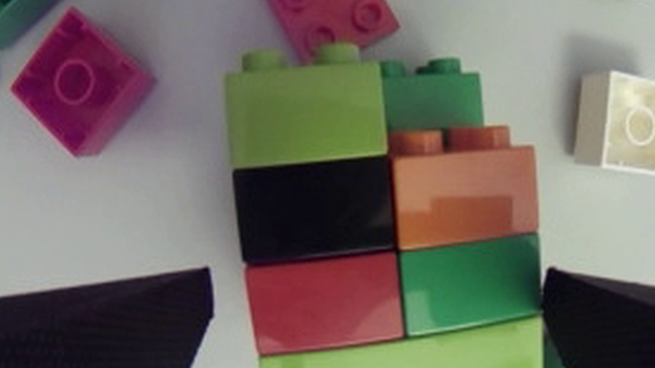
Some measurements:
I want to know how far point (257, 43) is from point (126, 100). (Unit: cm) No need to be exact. Straight line: 5 cm.
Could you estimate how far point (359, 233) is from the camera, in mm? Approximately 107 mm.
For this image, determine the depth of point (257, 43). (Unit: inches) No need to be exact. Its depth is about 7 in.
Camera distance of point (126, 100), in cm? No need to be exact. Roughly 15 cm.
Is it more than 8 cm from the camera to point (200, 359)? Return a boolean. True
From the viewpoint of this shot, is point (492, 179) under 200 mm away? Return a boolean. True
